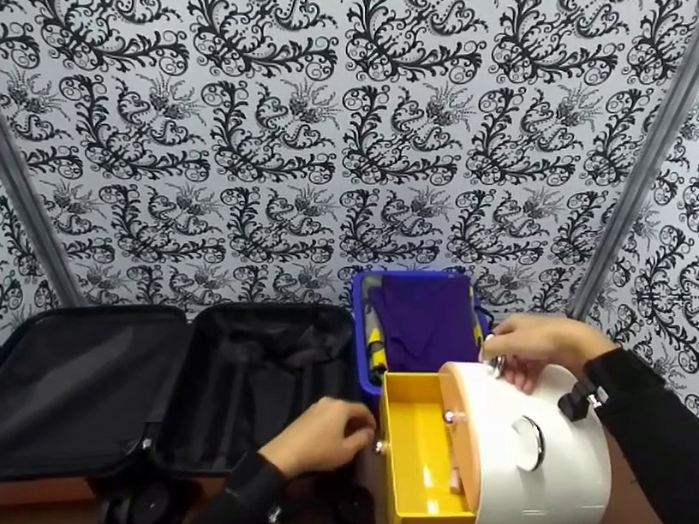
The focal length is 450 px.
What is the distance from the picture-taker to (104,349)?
2.728 feet

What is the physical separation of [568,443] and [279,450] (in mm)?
356

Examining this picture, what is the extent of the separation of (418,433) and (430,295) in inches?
13.05

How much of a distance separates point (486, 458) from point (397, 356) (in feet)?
0.961

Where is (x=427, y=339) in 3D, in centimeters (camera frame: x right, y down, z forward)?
(15.5, 15.5, 88.4)

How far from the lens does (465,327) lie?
932 mm

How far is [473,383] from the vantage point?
596mm

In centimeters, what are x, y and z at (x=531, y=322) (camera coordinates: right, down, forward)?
(23.8, 8.0, 57.9)

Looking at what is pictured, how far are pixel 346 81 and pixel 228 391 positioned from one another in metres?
0.591

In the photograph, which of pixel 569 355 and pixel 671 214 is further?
pixel 671 214

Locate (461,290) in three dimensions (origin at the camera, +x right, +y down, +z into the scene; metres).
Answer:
(0.251, 0.065, 0.998)

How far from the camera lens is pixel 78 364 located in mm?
807

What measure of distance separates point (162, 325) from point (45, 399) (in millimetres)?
219

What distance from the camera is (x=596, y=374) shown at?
507 mm

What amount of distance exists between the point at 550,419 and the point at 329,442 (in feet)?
0.915

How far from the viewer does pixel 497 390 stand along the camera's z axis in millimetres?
586

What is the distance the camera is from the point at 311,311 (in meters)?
0.942

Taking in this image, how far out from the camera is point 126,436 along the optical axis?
678 mm

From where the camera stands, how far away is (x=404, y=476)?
0.663 m
